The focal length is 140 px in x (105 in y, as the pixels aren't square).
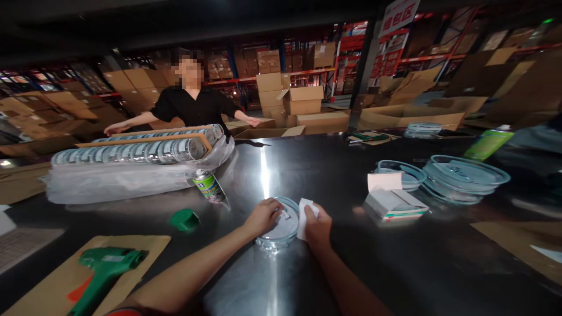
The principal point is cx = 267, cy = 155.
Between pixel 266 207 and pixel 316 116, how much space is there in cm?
194.2

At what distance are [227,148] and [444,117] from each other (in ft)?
6.043

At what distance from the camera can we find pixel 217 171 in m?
0.752

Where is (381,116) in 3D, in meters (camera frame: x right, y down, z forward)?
(1.143, -0.515, 1.383)

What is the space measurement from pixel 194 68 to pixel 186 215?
143.5 centimetres

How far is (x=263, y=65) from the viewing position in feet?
18.987

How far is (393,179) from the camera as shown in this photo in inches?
17.06

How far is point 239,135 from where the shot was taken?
2338 mm

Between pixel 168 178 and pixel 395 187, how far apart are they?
2.674 ft

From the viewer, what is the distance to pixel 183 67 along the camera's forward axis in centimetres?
102.4

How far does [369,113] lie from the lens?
154.0 centimetres

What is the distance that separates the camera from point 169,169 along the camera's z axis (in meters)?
0.578

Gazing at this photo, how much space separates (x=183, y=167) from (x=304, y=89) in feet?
6.914

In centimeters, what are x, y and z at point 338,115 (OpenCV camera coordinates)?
(98.0, -74.3, 192.6)

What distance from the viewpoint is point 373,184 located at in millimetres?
435

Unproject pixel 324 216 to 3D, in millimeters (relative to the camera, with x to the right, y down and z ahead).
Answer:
(133, 192, 325)

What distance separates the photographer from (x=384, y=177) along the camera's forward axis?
1.411 ft
